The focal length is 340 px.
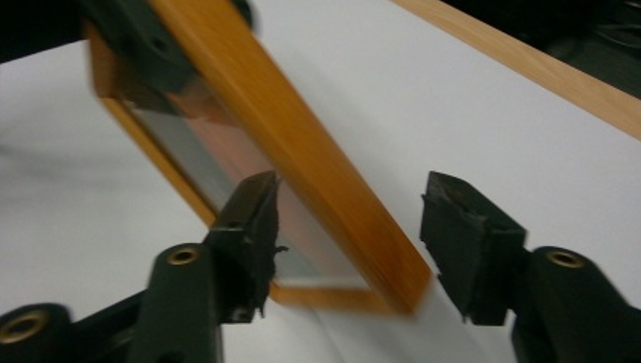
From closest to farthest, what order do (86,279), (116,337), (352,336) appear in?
(116,337) < (352,336) < (86,279)

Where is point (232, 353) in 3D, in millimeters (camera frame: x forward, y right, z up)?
(197, -52, -102)

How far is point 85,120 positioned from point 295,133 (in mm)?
339

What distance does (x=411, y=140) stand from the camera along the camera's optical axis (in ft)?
0.985

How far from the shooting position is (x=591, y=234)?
234 millimetres

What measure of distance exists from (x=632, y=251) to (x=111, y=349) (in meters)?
0.297

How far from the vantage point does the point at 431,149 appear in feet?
0.958

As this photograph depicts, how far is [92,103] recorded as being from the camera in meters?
0.361

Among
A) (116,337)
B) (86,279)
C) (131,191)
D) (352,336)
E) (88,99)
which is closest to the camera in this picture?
(116,337)

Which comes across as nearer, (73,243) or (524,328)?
(524,328)

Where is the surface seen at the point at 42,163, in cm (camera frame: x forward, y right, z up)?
(30.7, -26.0, 1.7)

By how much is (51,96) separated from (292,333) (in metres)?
0.387

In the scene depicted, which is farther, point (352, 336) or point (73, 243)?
point (73, 243)

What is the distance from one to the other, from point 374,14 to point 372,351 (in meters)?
0.421

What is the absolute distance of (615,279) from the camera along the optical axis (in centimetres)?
21.3

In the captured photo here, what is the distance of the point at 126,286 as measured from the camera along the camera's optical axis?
22.6 centimetres

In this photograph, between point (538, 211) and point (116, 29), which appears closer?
point (116, 29)

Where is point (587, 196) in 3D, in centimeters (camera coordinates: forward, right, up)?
(25.4, 20.4, -1.1)

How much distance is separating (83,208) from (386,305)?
0.871 ft

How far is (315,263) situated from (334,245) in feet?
0.095

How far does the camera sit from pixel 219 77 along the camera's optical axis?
0.100 meters

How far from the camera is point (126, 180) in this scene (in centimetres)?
28.8

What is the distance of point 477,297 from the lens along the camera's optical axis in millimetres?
75
